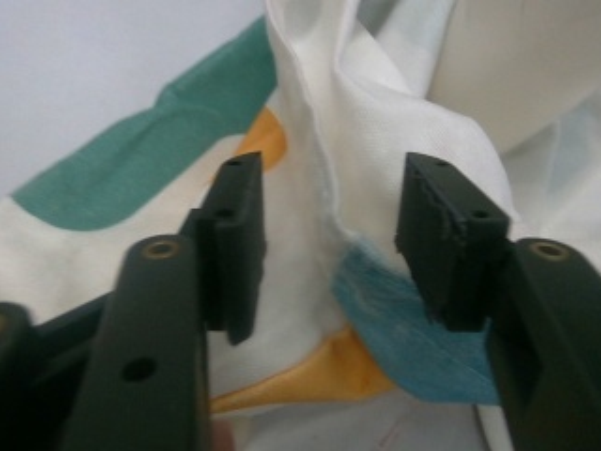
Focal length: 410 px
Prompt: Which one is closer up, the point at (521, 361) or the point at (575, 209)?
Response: The closer one is the point at (521, 361).

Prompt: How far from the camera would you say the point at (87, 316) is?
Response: That's 7.3 cm.

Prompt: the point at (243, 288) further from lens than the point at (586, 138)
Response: No

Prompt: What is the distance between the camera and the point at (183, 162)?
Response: That's 15.4 cm.

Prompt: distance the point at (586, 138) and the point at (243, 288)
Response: Roughly 20.6 cm in a straight line.

